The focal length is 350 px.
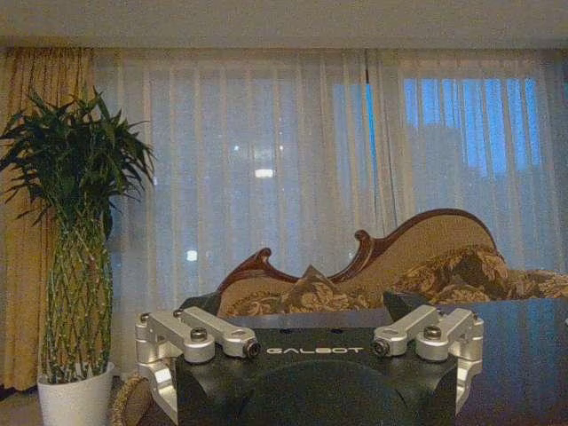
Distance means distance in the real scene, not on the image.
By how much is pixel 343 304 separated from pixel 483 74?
2429mm

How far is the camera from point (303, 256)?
2.683 meters

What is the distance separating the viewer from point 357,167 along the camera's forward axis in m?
2.711

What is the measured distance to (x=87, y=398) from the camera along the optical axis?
1660 millimetres

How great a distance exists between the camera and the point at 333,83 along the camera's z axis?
2724 millimetres

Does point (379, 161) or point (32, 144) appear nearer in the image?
point (32, 144)

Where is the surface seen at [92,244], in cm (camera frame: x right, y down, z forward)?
(-99.4, 14.0, 179.7)

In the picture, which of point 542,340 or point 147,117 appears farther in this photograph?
point 147,117

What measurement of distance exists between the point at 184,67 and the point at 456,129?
220.6cm

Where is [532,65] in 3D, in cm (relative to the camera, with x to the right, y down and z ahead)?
(206.5, -126.8, 288.9)

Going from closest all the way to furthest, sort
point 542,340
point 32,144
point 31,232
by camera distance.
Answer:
point 542,340
point 32,144
point 31,232

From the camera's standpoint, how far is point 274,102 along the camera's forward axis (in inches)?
105.74

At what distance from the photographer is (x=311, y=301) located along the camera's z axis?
1629mm

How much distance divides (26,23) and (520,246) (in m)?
3.777

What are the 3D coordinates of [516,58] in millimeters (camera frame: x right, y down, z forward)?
(1929, -1326, 2885)

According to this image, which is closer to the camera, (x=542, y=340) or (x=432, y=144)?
(x=542, y=340)

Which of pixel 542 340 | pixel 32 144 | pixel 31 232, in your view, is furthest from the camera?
pixel 31 232

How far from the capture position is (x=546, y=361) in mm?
428

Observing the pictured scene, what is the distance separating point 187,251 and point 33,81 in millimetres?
1579

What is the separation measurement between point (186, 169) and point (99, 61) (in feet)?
3.354

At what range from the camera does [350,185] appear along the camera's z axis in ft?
8.893

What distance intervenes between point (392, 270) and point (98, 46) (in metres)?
2.456

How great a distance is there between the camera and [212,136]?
2641 millimetres
